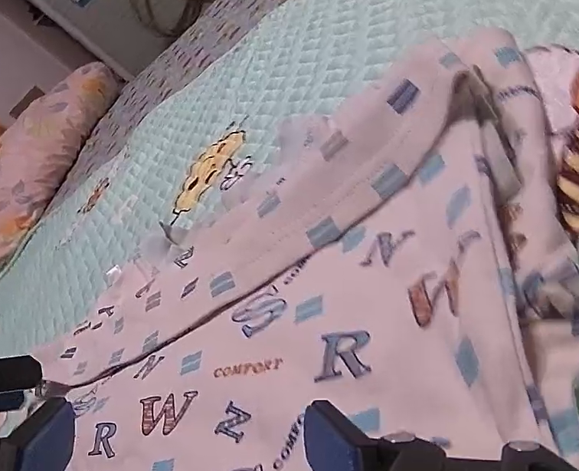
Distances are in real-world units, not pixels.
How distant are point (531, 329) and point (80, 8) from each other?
275.8cm

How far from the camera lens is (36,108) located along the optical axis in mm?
1569

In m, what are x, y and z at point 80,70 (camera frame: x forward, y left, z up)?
(1.665, 0.643, 0.530)

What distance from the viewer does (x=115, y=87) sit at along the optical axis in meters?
1.711

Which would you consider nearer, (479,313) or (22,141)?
(479,313)

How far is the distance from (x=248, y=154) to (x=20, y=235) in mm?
994

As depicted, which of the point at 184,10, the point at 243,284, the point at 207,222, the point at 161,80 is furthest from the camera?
the point at 184,10

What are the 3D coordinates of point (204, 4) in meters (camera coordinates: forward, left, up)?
(2.387, 0.350, 1.032)

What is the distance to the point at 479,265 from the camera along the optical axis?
16.7 cm

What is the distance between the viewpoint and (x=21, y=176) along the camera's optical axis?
135.0 cm

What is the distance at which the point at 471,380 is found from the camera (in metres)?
0.141

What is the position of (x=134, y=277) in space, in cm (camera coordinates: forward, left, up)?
(40.4, 11.2, -3.0)

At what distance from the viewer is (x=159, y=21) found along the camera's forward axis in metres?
2.469

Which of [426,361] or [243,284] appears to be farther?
[243,284]

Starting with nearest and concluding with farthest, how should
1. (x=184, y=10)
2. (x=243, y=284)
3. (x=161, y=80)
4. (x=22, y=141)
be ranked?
1. (x=243, y=284)
2. (x=161, y=80)
3. (x=22, y=141)
4. (x=184, y=10)

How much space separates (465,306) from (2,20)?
2882 millimetres

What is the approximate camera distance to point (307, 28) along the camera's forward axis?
54.5cm

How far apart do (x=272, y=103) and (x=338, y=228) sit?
264 mm

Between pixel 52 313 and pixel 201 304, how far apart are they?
364 mm

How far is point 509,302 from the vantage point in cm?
14.9

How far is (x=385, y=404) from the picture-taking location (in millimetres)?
153

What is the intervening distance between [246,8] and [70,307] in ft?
2.156

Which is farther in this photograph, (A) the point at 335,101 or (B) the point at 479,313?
(A) the point at 335,101
